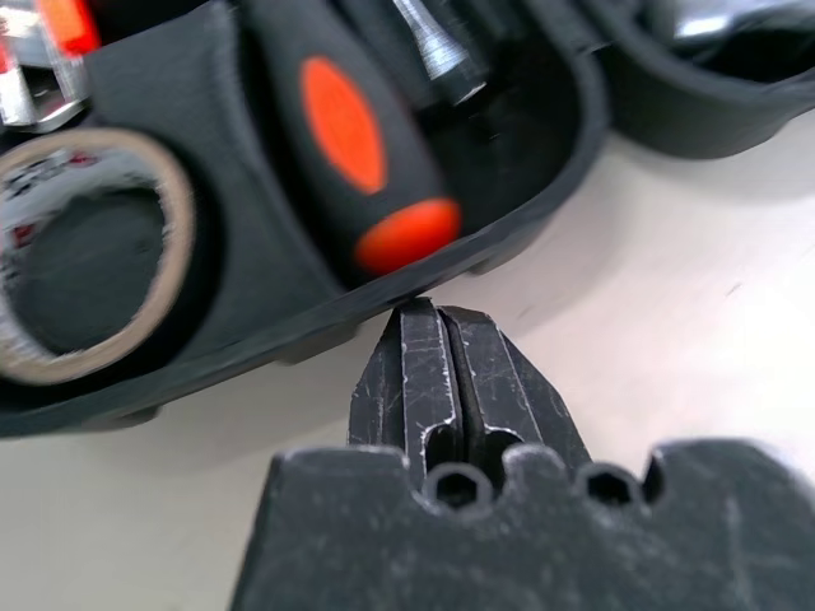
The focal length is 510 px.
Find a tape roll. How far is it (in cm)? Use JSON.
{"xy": [57, 168], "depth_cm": 11.0}
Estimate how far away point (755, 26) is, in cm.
10.9
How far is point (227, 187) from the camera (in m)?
0.11
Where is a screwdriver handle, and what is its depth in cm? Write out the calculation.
Location: (386, 209)
Endpoints: (294, 150), (397, 97)
Apparent size = sqrt((397 - 294)^2 + (150 - 97)^2) = 116 px
Physical size ≈ 2.4 cm
Depth = focal length * physical size / apparent size = 510 * 2.4 / 116 = 10.6 cm
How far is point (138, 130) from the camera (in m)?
0.11
